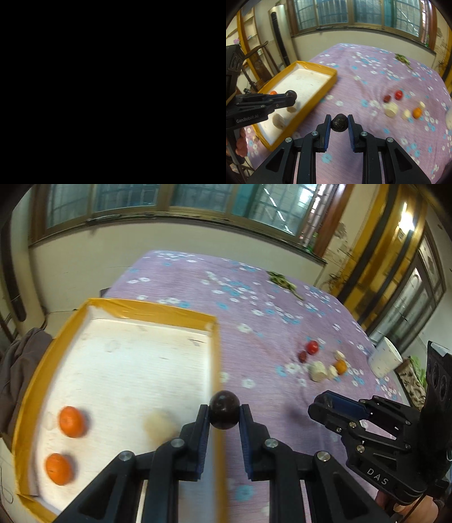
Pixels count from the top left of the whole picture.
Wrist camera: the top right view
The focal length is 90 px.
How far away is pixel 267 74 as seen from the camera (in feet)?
2.259

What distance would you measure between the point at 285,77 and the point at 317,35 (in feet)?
4.454

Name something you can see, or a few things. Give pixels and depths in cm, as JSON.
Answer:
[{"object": "wrinkly dark fruit", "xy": [339, 123], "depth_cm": 10.8}, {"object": "red fruit", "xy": [399, 94], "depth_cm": 21.1}]

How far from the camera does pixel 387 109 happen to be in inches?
7.28

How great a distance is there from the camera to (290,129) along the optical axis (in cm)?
17.0

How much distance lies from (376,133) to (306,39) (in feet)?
6.110

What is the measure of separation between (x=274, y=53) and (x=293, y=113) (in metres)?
1.896

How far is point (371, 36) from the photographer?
0.938m

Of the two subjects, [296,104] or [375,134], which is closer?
[375,134]

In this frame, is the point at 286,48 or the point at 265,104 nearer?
the point at 265,104

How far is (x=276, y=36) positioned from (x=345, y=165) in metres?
1.970

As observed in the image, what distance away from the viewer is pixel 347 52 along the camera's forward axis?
471 mm

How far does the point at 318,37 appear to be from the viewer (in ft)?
4.216

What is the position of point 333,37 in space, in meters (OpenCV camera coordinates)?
(-0.073, -0.931, 1.190)

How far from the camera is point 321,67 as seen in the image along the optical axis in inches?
12.28

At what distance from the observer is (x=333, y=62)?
1.347 ft

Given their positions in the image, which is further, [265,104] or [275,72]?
[275,72]

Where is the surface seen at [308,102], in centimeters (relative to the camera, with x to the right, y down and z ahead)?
(-7.3, 2.0, 20.4)
